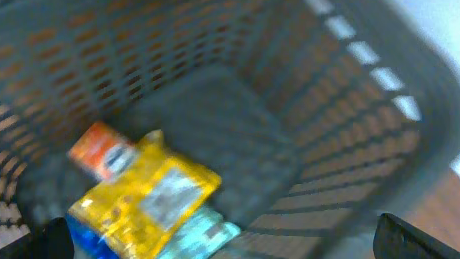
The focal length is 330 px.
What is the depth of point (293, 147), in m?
0.50
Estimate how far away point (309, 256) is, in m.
0.23
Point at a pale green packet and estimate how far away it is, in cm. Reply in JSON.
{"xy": [206, 233], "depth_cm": 40.2}
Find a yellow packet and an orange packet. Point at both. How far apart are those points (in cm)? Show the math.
Yellow packet: pixel (135, 209), depth ~ 40.7 cm
Orange packet: pixel (103, 153), depth ~ 40.8 cm
Offset across the image ~ 8.1 cm
Depth offset = 40.8 - 40.7 = 0.1 cm
Total distance = sqrt(offset across the image**2 + depth offset**2) = sqrt(8.1**2 + 0.1**2) = 8.1 cm
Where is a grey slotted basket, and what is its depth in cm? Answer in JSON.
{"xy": [226, 42], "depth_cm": 47.8}
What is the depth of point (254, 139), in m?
0.49
